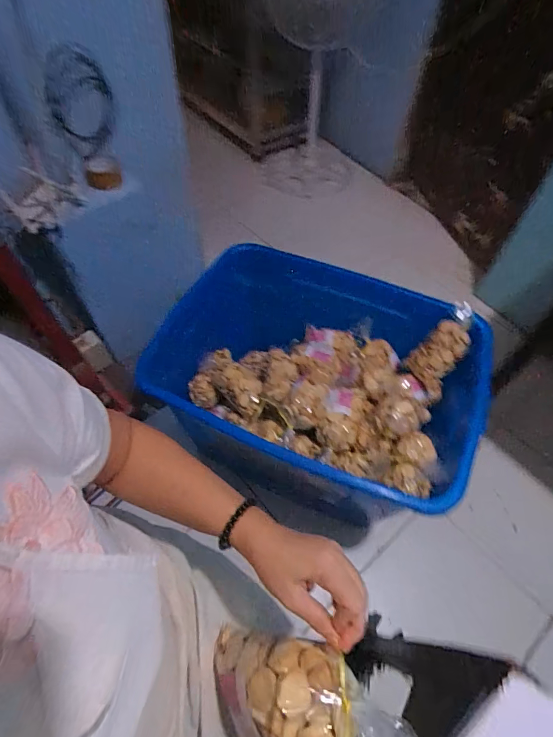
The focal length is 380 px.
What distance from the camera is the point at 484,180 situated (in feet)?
4.728

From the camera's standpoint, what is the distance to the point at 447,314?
100.4 cm

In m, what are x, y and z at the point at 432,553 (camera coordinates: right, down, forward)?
(0.529, 0.629, 1.300)

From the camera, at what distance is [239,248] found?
1.122 metres

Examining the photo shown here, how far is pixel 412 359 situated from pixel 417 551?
2.317ft

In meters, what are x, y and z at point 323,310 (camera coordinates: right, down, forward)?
(0.143, -0.175, 1.171)

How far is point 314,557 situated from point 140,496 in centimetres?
18.5

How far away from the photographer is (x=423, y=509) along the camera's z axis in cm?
73.0

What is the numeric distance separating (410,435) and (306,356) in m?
0.371

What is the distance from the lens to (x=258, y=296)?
3.981ft

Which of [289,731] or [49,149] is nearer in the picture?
[289,731]

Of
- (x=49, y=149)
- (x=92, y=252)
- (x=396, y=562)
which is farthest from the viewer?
(x=396, y=562)

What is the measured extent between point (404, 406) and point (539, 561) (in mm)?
752

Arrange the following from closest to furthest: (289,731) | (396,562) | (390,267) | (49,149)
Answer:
1. (289,731)
2. (49,149)
3. (396,562)
4. (390,267)

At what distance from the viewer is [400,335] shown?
3.704ft

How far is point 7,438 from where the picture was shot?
21.3 cm

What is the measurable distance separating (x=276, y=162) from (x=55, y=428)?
1.953m

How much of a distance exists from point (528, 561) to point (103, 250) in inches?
60.59

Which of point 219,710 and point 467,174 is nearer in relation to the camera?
point 219,710

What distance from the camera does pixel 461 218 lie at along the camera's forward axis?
5.507 feet

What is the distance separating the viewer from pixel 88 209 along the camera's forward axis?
0.948m

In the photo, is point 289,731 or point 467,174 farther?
point 467,174

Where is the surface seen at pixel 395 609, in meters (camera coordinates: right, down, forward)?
(0.392, 0.793, 1.255)
